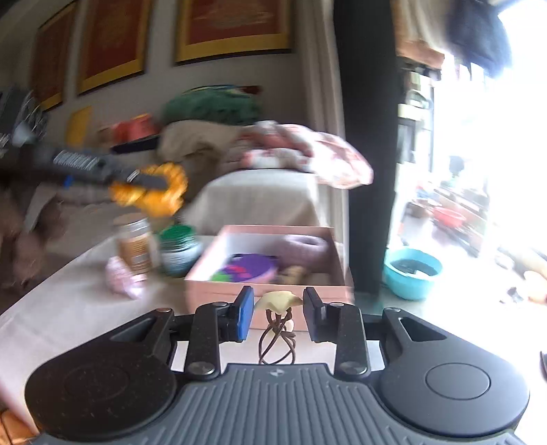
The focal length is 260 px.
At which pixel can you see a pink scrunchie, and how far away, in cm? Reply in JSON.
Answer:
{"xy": [120, 278], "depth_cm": 34.8}

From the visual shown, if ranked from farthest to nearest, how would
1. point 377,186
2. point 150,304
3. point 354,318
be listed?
point 377,186
point 150,304
point 354,318

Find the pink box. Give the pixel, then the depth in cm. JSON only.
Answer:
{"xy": [214, 291], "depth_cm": 29.3}

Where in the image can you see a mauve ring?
(301,250)

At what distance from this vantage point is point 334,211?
3.035ft

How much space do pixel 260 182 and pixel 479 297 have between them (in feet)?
4.795

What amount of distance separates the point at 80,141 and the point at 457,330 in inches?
98.25

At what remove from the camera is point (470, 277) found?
1.321 metres

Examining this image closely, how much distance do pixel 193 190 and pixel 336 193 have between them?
0.673 m

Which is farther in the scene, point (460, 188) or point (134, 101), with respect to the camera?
point (460, 188)

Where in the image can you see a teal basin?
(411, 273)

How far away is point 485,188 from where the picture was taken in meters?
1.770

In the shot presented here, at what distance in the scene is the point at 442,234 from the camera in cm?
207.4

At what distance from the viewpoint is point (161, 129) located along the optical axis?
4.236ft

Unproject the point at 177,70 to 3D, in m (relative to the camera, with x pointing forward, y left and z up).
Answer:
(1.256, 0.565, 0.898)

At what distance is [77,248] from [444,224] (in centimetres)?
291.4

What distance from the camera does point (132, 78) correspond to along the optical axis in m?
1.289

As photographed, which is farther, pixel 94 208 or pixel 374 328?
pixel 94 208

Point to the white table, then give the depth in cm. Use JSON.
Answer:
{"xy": [66, 309], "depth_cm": 30.6}

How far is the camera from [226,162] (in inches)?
33.93

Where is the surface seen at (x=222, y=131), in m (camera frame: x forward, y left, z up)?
(1.081, 0.225, 0.402)

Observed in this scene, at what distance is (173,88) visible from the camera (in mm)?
1287
